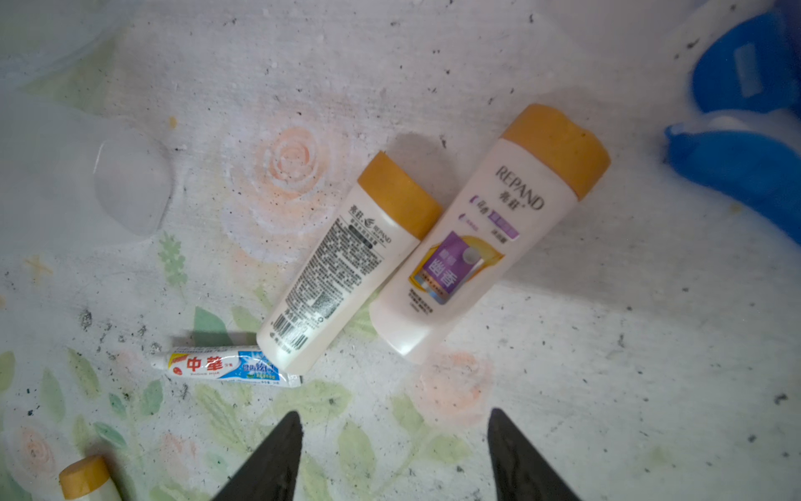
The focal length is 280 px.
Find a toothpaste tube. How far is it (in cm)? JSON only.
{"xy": [243, 364], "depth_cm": 18.0}
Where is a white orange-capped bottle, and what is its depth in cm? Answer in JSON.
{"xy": [546, 162], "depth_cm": 11.2}
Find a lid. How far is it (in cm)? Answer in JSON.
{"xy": [565, 147], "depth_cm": 11.1}
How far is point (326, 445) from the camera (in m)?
0.19
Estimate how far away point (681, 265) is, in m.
0.13
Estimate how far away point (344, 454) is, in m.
0.18
